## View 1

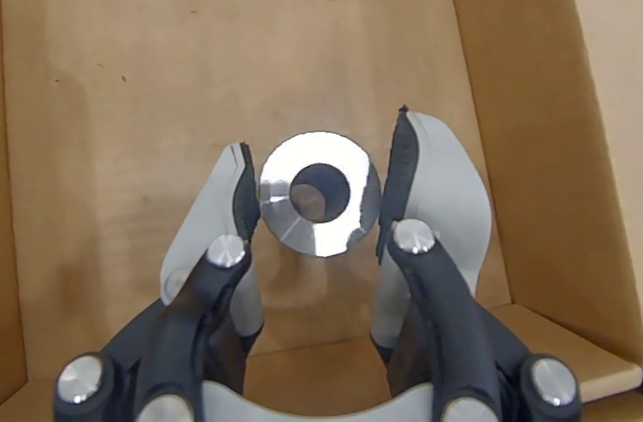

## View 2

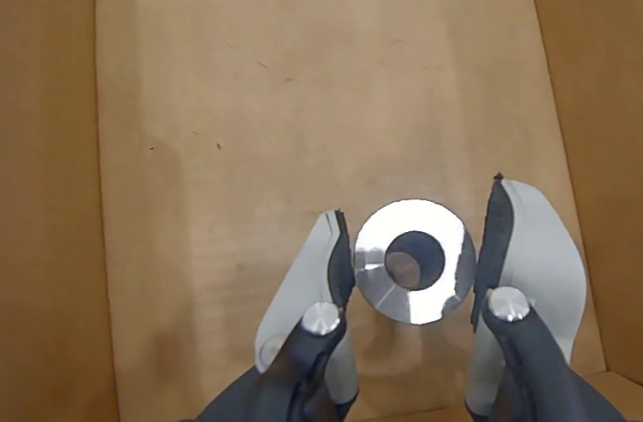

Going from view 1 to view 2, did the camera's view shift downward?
no

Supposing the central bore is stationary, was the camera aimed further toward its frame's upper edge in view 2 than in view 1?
yes

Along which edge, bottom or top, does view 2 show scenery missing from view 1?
top

